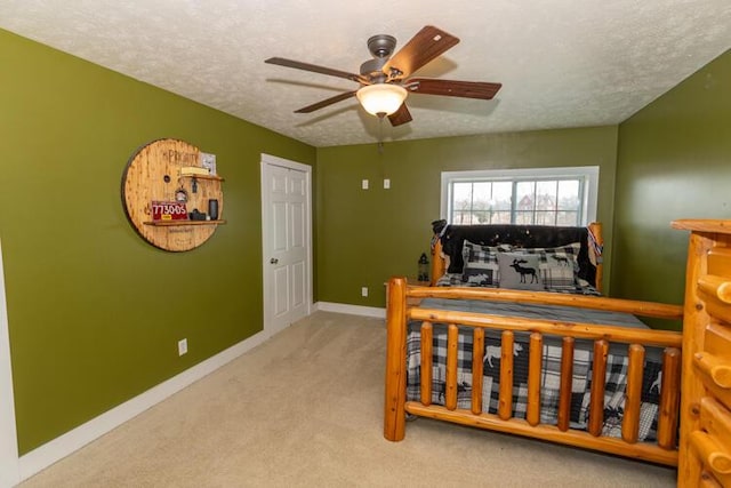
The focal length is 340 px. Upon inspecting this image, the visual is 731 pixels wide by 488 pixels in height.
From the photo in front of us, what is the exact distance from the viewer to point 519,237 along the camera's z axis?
3.47 metres

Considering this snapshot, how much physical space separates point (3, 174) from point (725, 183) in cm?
390

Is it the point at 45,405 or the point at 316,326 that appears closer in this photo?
the point at 45,405

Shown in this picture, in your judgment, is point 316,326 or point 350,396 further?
point 316,326

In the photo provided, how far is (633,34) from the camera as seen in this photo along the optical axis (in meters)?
1.70

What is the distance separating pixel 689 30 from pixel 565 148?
1.93 meters

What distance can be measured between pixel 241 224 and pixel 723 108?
11.8 feet

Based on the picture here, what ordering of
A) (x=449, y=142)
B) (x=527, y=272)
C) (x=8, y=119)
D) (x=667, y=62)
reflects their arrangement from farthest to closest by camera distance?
(x=449, y=142)
(x=527, y=272)
(x=667, y=62)
(x=8, y=119)

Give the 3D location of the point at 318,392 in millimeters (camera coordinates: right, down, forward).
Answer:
(-366, 1148, 2596)

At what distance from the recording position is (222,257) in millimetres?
3076

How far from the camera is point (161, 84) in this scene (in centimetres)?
237

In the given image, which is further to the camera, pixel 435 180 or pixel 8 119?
pixel 435 180

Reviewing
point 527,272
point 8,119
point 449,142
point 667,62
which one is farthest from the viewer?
point 449,142

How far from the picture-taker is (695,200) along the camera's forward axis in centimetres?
222

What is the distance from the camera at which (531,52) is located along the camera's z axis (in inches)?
74.8

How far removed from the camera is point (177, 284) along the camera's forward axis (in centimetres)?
265

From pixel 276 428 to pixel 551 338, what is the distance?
176cm

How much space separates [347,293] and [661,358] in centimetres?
340

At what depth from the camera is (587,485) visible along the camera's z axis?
171cm

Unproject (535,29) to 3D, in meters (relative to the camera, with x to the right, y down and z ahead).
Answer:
(0.84, -1.06, 1.66)

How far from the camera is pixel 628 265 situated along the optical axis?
123 inches

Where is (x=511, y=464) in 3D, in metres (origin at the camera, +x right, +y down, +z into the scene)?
(0.80, 1.22, 1.85)

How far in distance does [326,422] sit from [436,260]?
2.00m
